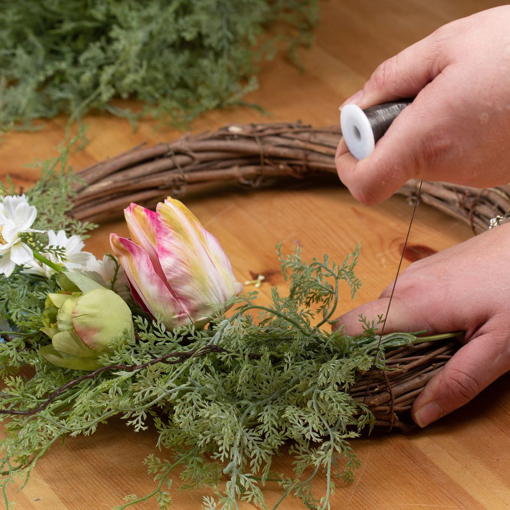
How long is the thin dark wire strand near x=390, y=306 from one end to the other, in inches?
Answer:
5.4 inches
Compute the norm of the vector from the black wire on spool near x=368, y=125 to the woven twig wreath near x=284, y=169. Report lengths in inches.
Answer:
11.1 inches
depth from camera for the thin dark wire strand near x=390, y=306
Report lengths in inches.
Answer:
25.9 inches
Let me know the depth of the black wire on spool. Report lengths in inches.
Answer:
21.9 inches
Depth of the woven twig wreath near x=284, y=169 from the viewer, in inches?
Answer:
32.7 inches
